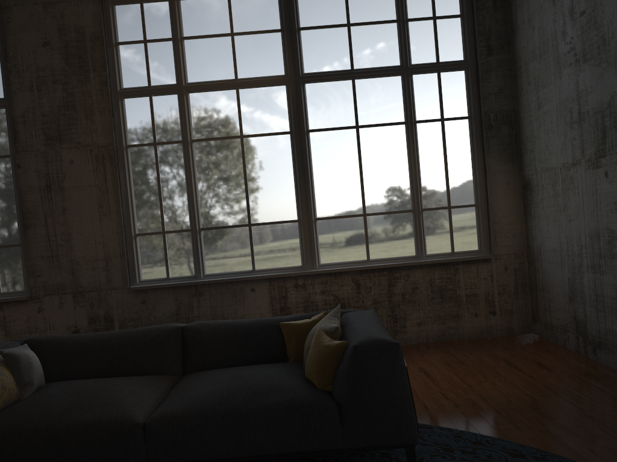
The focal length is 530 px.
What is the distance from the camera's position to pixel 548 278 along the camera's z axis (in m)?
5.80

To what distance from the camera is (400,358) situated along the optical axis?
9.41ft

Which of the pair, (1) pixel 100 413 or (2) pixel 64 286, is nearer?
(1) pixel 100 413

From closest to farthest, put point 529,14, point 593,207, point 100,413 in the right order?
point 100,413 < point 593,207 < point 529,14

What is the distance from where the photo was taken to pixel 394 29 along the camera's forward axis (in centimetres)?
624

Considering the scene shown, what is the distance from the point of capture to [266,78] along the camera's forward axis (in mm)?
6202

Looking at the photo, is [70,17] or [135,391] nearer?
[135,391]

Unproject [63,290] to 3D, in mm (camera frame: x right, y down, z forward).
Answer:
(-2836, 488, 6183)

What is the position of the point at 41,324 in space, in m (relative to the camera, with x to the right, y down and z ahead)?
(-3.09, 0.89, 6.19)

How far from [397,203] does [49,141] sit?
13.4 ft

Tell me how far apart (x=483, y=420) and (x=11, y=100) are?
19.5 ft

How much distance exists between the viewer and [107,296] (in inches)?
244

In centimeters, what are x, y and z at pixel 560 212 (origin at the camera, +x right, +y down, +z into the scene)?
(255, -36, 540)

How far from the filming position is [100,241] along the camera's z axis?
6175 mm

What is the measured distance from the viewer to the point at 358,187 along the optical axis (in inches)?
248

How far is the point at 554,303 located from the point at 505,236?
3.22 ft

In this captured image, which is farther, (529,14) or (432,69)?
(432,69)

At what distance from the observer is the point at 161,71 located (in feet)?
20.3

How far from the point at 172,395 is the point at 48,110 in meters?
4.38

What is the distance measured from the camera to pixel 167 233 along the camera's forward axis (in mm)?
6252

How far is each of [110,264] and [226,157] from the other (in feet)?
6.00

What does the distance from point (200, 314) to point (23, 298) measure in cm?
200

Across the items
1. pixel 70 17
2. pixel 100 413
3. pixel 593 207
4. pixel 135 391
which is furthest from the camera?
pixel 70 17
